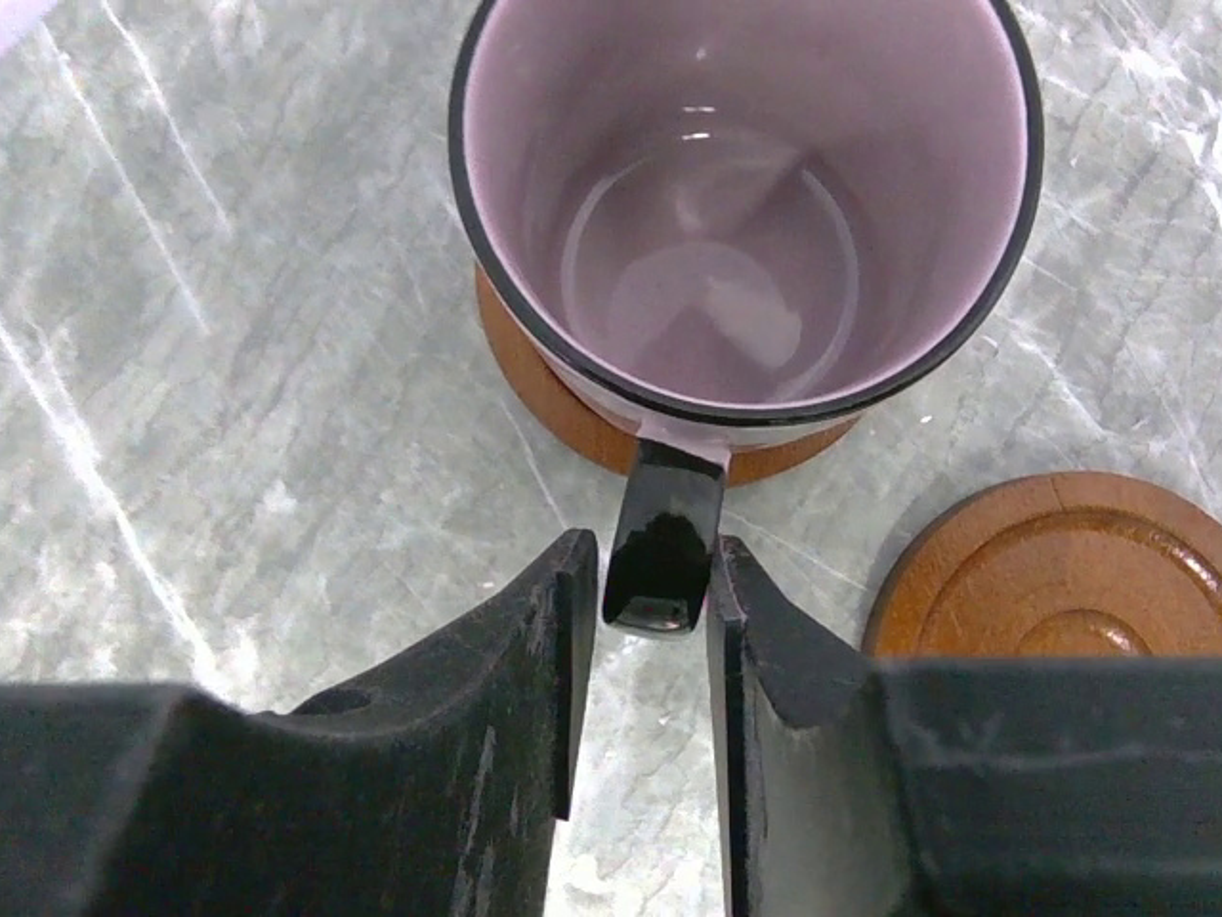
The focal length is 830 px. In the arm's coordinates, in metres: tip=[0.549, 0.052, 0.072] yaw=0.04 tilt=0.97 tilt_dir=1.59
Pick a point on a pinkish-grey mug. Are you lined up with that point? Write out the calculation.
Pinkish-grey mug: pixel (743, 167)
Going straight down, the gripper lands at: (651, 558)
Gap right in the picture ≈ 0.019 m
Gap up in the picture ≈ 0.086 m
Picture right, in the arm's axes = (cos(yaw), sin(yaw)) = (cos(0.04), sin(0.04)) = (0.999, 0.040)
Picture up, in the arm's axes = (-sin(yaw), cos(yaw)) = (-0.040, 0.999)
Move = gap right · picture right + gap up · picture up = 0.019 · (0.999, 0.040) + 0.086 · (-0.040, 0.999) = (0.016, 0.087) m
Goal = tip + move = (0.549, 0.052) + (0.016, 0.087) = (0.565, 0.139) m
Distance to move = √(0.016² + 0.087²) = 0.088 m
Lined up (within 0.02 m)? 0.088 ≥ 0.02, so no
